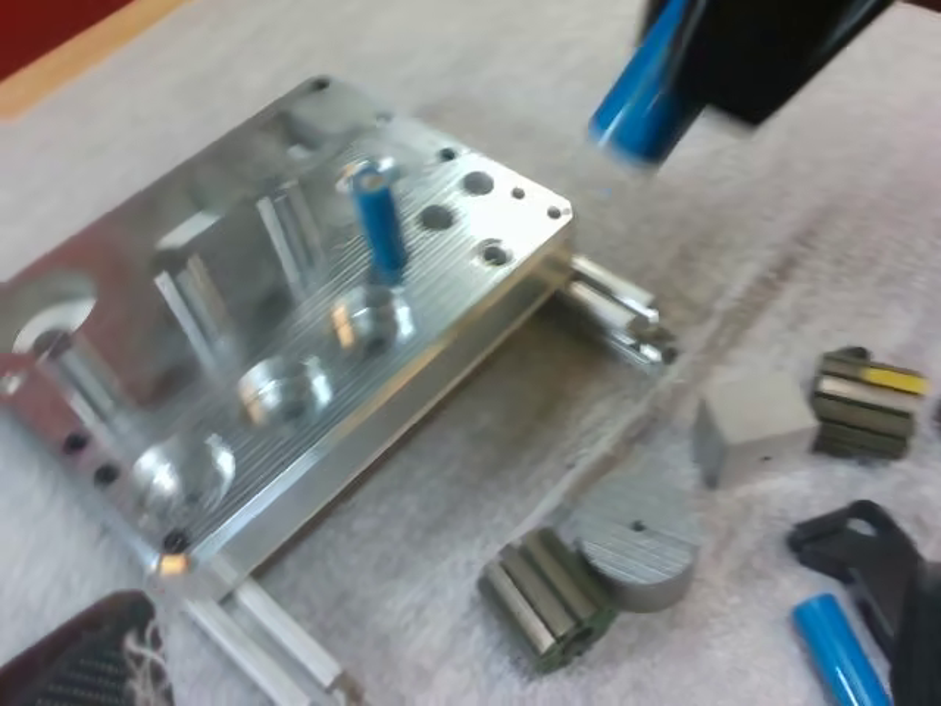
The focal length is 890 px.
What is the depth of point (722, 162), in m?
0.503
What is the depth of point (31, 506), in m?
0.399
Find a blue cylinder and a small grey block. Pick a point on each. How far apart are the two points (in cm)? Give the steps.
Blue cylinder: at (841, 662), depth ≈ 32.8 cm
Small grey block: at (756, 419), depth ≈ 36.2 cm
Offset in the image plane ≈ 8.8 cm
Depth offset = 36.2 - 32.8 = 3.4 cm
Distance = √(offset in the image plane² + depth offset²) = √(8.8² + 3.4²) = 9.4 cm
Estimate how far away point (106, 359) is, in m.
0.375
